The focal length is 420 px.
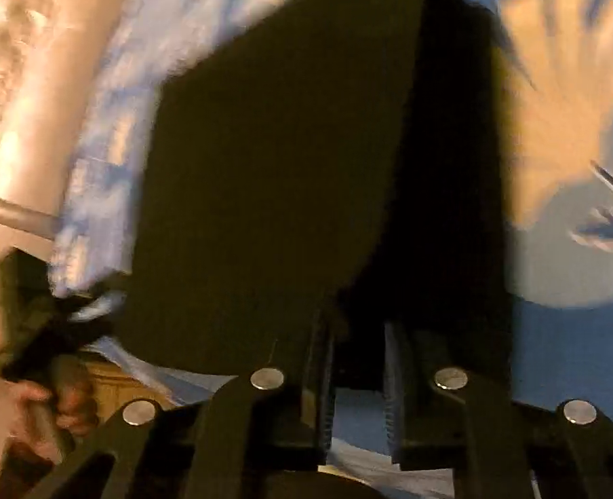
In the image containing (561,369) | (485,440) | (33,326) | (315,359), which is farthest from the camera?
(33,326)

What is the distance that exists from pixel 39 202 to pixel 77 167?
6.12 inches

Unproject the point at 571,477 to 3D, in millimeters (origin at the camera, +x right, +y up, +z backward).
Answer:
(41, -39, -51)

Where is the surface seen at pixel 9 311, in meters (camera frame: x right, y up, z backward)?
(-0.277, -0.066, -0.316)

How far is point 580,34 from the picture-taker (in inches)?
4.86

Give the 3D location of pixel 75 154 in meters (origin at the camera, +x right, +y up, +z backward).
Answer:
(-0.687, 0.252, -1.081)

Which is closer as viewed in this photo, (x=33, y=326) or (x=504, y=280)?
(x=504, y=280)

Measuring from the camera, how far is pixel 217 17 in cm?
43.5

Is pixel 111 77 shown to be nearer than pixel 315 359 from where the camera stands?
No

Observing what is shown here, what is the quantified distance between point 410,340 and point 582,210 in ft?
0.272

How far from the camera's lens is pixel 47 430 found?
0.311 meters

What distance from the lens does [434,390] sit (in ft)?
0.251

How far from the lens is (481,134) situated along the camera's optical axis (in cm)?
15.0

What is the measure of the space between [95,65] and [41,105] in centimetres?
21.8

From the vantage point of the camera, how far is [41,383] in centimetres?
32.0

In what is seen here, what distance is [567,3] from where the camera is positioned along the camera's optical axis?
0.128 meters

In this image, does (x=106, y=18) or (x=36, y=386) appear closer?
(x=36, y=386)

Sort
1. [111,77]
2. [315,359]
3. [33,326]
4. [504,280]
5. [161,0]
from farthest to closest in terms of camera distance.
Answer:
1. [111,77]
2. [161,0]
3. [33,326]
4. [504,280]
5. [315,359]

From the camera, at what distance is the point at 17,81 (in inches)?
39.37

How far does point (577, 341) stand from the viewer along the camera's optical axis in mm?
117

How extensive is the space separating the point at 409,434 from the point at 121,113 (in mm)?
840

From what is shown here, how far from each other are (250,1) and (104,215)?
0.455m

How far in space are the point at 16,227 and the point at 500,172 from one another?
3.949 ft
